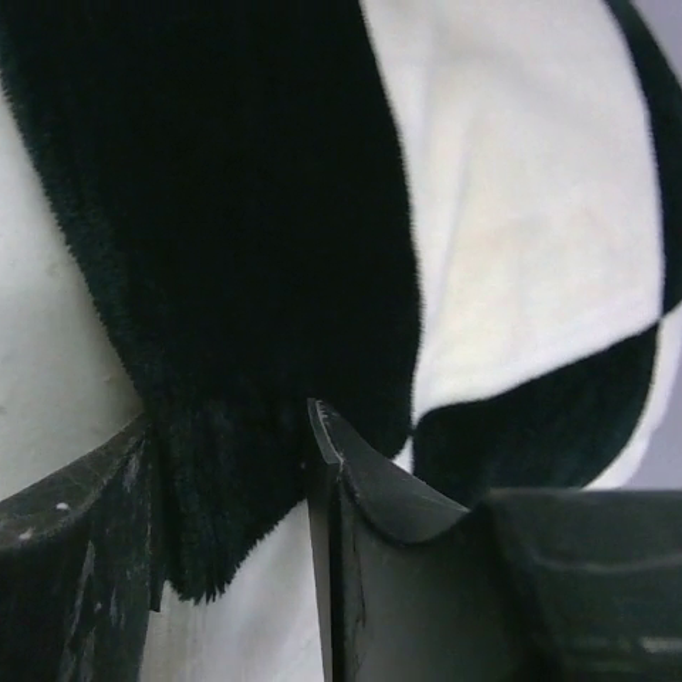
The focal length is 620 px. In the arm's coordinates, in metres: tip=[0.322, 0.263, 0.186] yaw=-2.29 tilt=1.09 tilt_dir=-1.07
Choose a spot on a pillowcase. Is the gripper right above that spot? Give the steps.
Pillowcase: pixel (223, 213)
Spot straight below the gripper: (244, 415)
Offset right in the image ~ -0.015 m
Offset up in the image ~ 0.043 m
Image right, in the arm's axes = (cos(yaw), sin(yaw)) = (cos(-2.29), sin(-2.29)) = (-0.659, -0.752)
Image up, in the arm's axes = (-sin(yaw), cos(yaw)) = (0.752, -0.659)
Move = offset right * image right + offset up * image up = -0.015 * (-0.659, -0.752) + 0.043 * (0.752, -0.659) = (0.042, -0.017) m
Goal = tip + move = (0.322, 0.263) + (0.042, -0.017) = (0.364, 0.246) m
Distance to move = sqrt(0.042**2 + (-0.017)**2) = 0.045 m
Lined up (within 0.02 m)? 0.045 >= 0.02, so no
